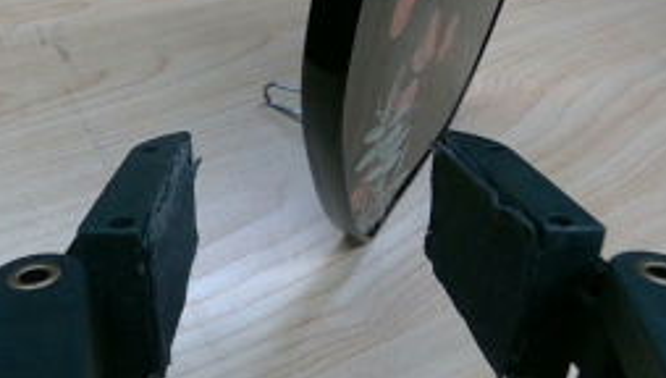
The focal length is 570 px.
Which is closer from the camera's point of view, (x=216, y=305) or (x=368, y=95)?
(x=368, y=95)

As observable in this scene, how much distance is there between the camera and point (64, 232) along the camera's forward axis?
0.212 metres

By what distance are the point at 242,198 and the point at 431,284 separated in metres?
0.088

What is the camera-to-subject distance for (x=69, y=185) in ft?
0.744

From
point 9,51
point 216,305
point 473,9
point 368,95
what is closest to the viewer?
point 368,95

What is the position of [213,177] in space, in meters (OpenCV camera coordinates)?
(-0.053, -0.005, 0.250)

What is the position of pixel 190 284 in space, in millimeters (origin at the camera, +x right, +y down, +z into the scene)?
(-55, 37, 213)

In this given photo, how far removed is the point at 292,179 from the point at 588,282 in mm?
188

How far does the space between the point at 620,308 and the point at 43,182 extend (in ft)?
0.710

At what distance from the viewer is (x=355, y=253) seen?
244 millimetres

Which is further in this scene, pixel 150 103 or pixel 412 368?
pixel 150 103

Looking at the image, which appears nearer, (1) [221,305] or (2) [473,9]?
(1) [221,305]

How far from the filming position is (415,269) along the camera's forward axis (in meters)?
0.247

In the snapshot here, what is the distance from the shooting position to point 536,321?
8.4 cm

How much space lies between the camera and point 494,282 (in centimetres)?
9.1

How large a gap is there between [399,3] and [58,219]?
15.3 centimetres

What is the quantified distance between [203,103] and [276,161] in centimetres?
4.9

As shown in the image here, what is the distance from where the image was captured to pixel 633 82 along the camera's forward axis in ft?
1.289

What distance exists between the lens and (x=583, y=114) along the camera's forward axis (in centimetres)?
35.5

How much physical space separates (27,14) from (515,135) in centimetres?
27.1

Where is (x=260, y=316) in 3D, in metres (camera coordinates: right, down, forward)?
(-0.028, 0.048, 0.213)

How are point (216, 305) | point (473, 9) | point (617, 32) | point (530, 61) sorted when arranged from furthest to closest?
1. point (617, 32)
2. point (530, 61)
3. point (473, 9)
4. point (216, 305)

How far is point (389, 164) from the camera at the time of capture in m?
0.218
